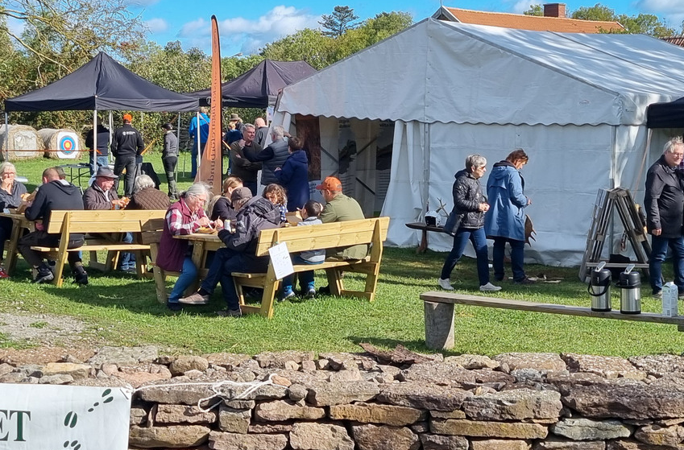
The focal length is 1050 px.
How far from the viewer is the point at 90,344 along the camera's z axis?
26.5 ft

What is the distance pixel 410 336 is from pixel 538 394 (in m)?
4.46

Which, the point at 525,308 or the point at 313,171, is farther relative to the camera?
the point at 313,171

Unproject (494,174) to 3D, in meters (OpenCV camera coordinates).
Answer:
(1.59, -0.54, 10.87)

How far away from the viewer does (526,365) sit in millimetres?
4501

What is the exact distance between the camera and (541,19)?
1778 centimetres

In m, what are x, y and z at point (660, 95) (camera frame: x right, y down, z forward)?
(3.74, -1.53, 12.17)

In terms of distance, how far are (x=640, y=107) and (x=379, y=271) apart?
11.6 ft

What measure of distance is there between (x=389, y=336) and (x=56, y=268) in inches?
143

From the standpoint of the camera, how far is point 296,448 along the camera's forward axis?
13.4 feet

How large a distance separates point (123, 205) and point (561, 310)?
6.28 metres

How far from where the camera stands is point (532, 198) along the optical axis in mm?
12571

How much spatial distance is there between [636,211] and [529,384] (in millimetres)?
7475

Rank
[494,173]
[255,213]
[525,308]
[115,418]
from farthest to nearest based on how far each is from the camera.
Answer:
[494,173] > [255,213] > [525,308] > [115,418]

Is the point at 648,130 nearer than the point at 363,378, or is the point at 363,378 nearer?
the point at 363,378

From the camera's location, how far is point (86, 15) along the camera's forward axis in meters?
34.6

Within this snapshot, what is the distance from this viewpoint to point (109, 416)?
409 cm

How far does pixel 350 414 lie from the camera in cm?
405

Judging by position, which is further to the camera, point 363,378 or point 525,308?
point 525,308

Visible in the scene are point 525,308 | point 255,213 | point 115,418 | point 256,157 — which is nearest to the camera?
point 115,418

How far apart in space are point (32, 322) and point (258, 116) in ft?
90.5

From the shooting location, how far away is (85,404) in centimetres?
412

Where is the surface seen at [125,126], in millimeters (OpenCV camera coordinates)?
(-4090, -1870, 19729)
